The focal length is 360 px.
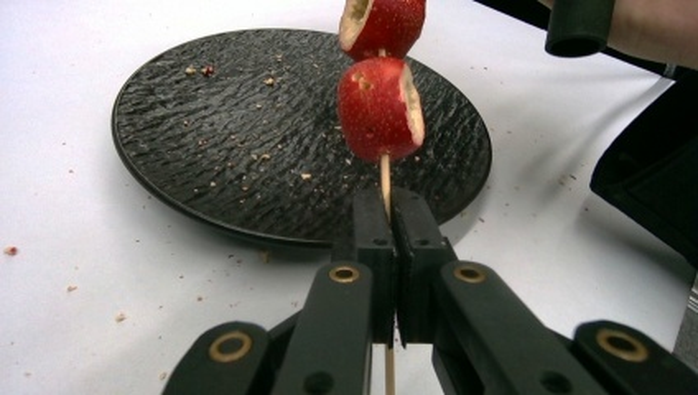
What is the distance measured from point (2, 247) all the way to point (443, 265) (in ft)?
0.56

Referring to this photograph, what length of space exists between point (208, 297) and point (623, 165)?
212mm

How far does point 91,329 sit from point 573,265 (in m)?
0.21

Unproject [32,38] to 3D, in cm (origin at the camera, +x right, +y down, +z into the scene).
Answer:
(-22.5, -11.3, 25.2)

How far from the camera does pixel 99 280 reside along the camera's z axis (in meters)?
0.14

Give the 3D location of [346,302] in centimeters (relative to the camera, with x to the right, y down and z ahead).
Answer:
(-0.1, 1.9, 6.4)

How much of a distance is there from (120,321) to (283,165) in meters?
0.10

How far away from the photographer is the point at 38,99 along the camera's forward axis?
0.21m

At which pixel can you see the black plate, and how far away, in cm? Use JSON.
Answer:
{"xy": [206, 155], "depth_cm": 17.7}

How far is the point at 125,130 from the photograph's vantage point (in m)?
0.17

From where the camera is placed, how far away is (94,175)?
174 millimetres

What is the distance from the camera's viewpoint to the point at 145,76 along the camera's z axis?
0.20 metres

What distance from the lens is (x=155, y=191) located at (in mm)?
143

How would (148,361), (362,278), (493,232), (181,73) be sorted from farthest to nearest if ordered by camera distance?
(181,73)
(493,232)
(148,361)
(362,278)

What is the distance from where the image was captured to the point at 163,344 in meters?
0.12

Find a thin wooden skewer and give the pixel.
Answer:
(384,176)

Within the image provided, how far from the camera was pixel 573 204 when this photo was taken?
215mm

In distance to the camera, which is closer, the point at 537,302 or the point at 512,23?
the point at 537,302
